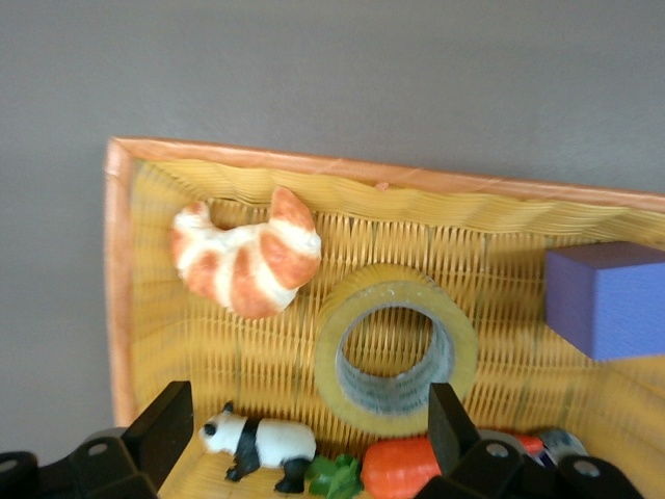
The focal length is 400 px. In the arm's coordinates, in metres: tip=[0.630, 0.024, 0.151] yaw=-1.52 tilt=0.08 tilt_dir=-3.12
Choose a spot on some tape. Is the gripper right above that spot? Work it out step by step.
Tape: pixel (384, 405)
Spot straight below the gripper: (321, 317)
Offset right in the picture ≈ 0.044 m
Offset up in the picture ≈ -0.069 m
Picture right, in the arm's axes = (cos(yaw), sin(yaw)) = (cos(-1.52), sin(-1.52)) = (0.051, -0.999)
Picture up, in the arm's axes = (-sin(yaw), cos(yaw)) = (0.999, 0.051)
Move = offset right * picture right + offset up * picture up = 0.044 * (0.051, -0.999) + (-0.069) * (0.999, 0.051) = (-0.067, -0.047) m
Target = tip + move = (0.630, 0.024) + (-0.067, -0.047) = (0.563, -0.023) m
Length of the move = sqrt((-0.067)^2 + (-0.047)^2) = 0.082 m
Lined up (within 0.02 m)? 0.082 >= 0.02, so no
